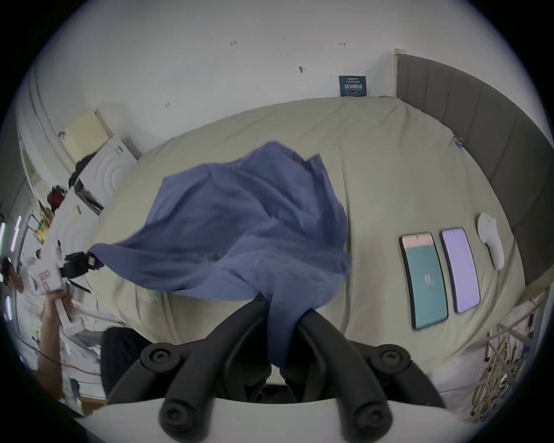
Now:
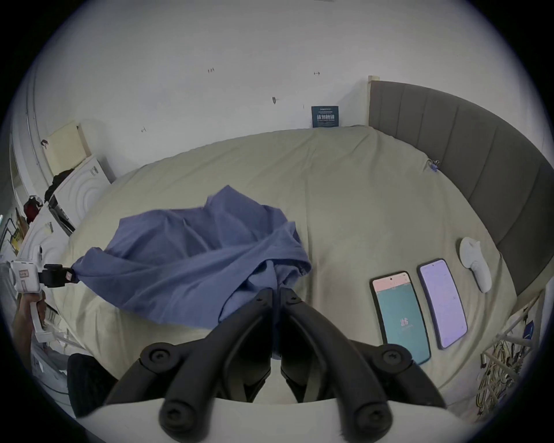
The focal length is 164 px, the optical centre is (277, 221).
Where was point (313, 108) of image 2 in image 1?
[341, 78]
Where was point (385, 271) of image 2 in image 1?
[412, 231]
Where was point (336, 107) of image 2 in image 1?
[363, 77]
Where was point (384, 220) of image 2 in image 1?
[412, 187]
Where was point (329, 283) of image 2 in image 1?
[365, 237]
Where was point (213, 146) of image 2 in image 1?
[241, 115]
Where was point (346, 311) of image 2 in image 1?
[379, 262]
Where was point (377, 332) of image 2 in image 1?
[405, 286]
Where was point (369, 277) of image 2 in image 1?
[399, 234]
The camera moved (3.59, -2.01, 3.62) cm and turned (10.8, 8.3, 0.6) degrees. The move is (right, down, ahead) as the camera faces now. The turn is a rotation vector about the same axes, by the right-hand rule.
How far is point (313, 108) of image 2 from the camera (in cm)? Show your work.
In image 1: (341, 78)
Lens distortion: too large to triangulate
Depth by eye ≈ 84.5 cm
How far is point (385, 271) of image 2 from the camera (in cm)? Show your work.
In image 1: (412, 231)
Lens distortion: too large to triangulate
Depth by eye ≈ 23.0 cm
